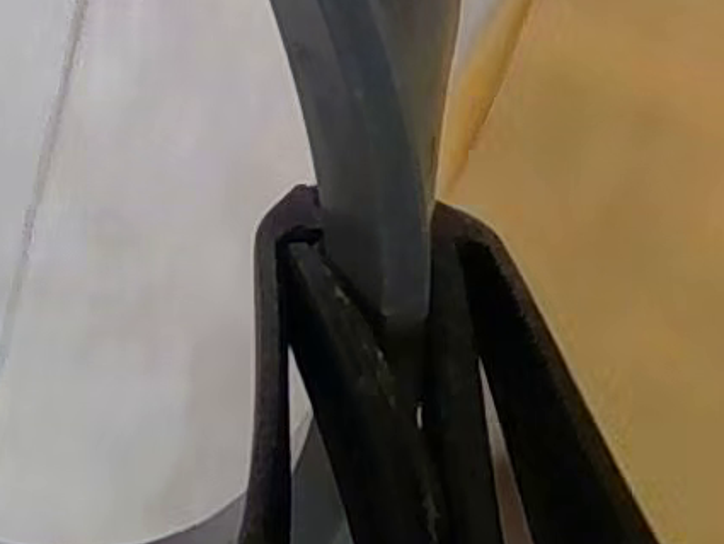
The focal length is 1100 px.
Of the spot at column 612, row 28 and the spot at column 244, row 65, which is a longer way from the camera?
The spot at column 244, row 65
Give me the direct distance from the spot at column 77, row 270 to the spot at column 60, row 108.
70mm
depth of the spot at column 60, row 108
423mm
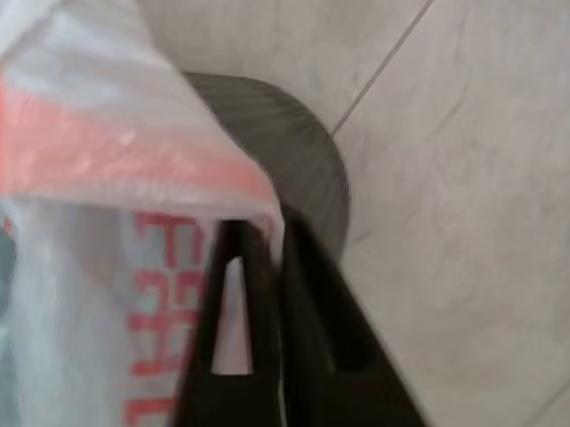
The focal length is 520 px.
Give me the direct distance from the spot at column 411, row 285 to the spot at column 396, row 248.
35mm
depth of the spot at column 550, row 245
430mm
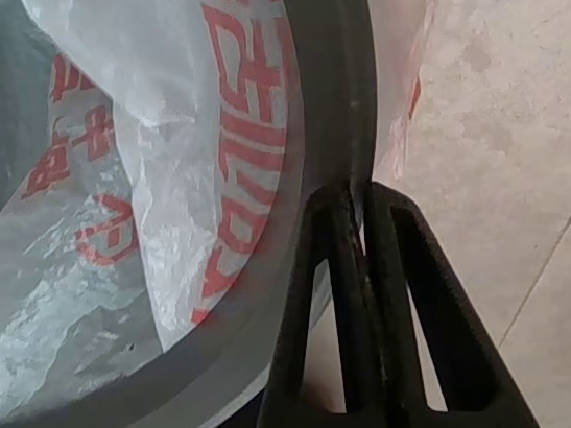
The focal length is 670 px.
Give me the direct distance from the spot at column 526, row 103 to the spot at column 490, row 107.
24mm
depth of the spot at column 490, row 107
443mm
